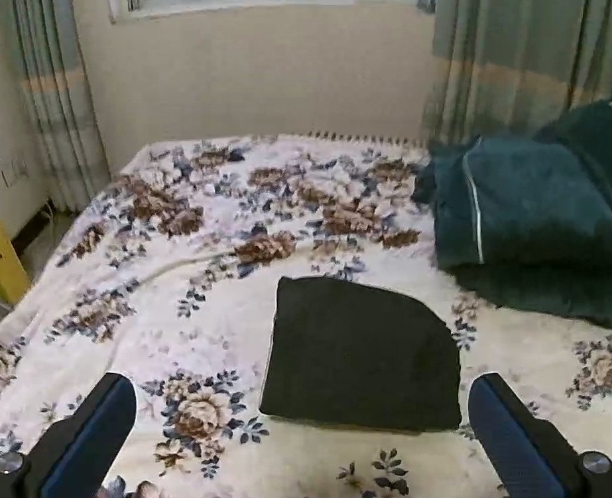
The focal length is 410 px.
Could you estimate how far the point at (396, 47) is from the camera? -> approx. 1.36m
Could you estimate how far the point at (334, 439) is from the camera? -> approx. 0.61m
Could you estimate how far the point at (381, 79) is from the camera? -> approx. 1.45m
